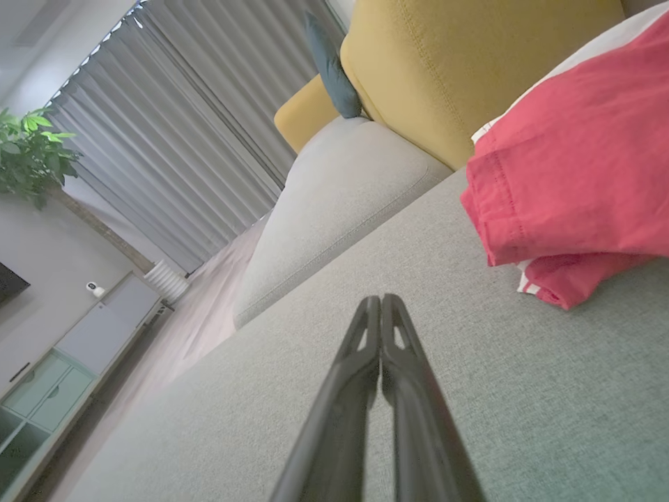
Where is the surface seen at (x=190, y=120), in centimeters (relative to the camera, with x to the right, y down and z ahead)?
(-141.1, -128.0, 369.3)

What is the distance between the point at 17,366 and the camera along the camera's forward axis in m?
2.28

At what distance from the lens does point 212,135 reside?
374.4 centimetres

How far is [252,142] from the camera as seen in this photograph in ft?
12.38

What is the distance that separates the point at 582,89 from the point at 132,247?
13.375 ft

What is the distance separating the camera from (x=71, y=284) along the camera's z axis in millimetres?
2986

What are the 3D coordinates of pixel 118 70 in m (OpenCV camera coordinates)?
(-1.995, -1.671, 3.523)

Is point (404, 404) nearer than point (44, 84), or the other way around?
point (404, 404)

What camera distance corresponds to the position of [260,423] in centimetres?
28.4

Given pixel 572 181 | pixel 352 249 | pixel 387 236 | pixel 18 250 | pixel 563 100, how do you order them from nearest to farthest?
1. pixel 572 181
2. pixel 563 100
3. pixel 387 236
4. pixel 352 249
5. pixel 18 250

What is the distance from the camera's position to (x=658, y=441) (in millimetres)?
112

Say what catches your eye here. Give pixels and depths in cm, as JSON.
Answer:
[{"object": "plant", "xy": [17, 153], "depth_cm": 295.2}, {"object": "garment", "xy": [634, 153], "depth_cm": 15.2}]

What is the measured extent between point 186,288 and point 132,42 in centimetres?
230.9

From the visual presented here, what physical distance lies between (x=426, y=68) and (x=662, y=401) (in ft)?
1.70

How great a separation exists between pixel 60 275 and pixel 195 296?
1.01m

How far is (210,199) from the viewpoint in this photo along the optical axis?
4.00 metres

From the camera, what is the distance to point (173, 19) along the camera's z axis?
3356 millimetres
